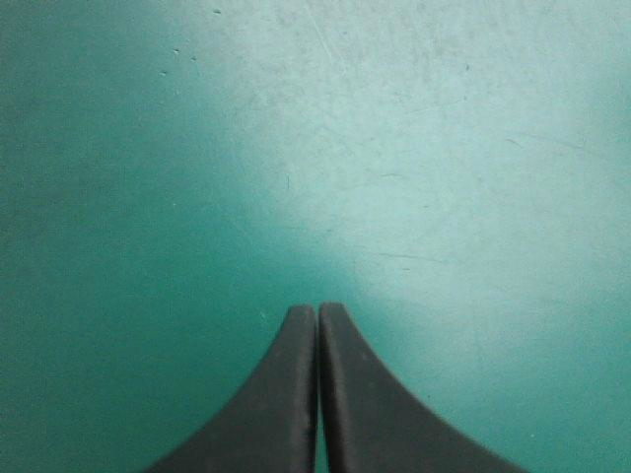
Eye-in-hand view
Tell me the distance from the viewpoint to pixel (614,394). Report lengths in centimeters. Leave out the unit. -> 22.8
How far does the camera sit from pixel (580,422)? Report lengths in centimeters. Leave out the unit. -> 22.7
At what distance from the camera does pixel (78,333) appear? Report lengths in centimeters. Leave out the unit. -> 24.3
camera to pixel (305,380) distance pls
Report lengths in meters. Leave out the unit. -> 0.084
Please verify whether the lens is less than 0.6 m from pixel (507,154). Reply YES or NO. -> YES.
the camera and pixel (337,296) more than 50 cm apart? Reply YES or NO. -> NO.
